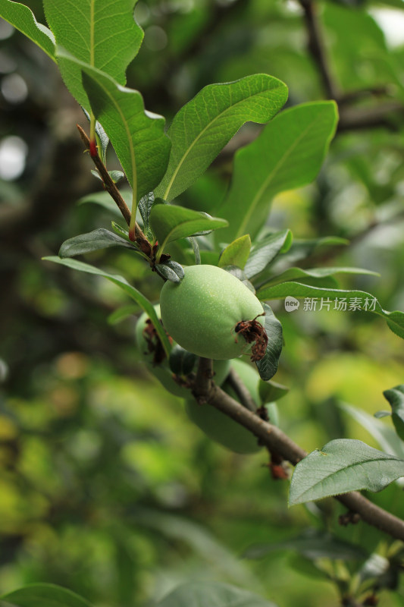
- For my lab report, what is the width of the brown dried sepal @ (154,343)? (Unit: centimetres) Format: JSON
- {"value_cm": 1.1}
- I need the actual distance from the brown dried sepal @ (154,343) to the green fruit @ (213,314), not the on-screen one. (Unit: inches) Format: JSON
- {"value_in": 2.6}
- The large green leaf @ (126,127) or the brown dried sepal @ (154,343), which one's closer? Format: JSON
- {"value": "large green leaf"}
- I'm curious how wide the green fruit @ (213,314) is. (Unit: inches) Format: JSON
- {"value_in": 1.8}
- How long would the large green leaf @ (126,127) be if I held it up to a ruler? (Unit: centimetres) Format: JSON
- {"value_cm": 6.2}
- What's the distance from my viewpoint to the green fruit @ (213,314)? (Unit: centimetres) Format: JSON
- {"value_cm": 30.8}
